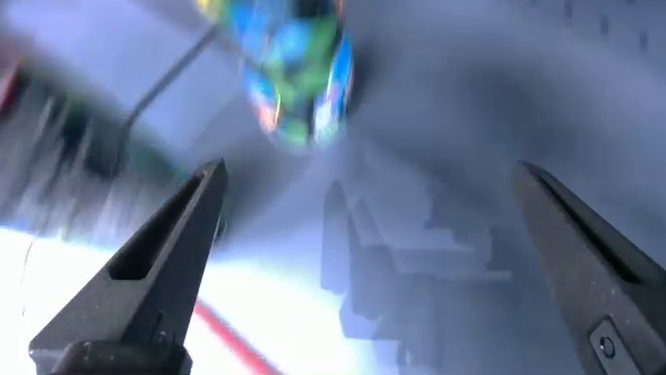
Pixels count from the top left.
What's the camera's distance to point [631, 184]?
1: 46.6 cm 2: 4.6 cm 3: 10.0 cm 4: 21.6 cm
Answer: 4
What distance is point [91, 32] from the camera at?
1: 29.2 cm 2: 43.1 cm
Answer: 1
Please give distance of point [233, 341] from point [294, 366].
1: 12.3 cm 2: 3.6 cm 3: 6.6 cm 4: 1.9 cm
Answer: 2
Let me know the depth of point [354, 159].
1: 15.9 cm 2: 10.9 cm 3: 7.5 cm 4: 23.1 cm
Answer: 4
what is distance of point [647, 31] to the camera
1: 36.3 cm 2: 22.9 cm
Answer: 2
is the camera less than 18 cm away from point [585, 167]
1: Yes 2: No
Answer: 2
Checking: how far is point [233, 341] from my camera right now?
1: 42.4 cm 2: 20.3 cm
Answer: 2
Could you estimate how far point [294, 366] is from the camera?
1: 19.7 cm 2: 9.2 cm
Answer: 1
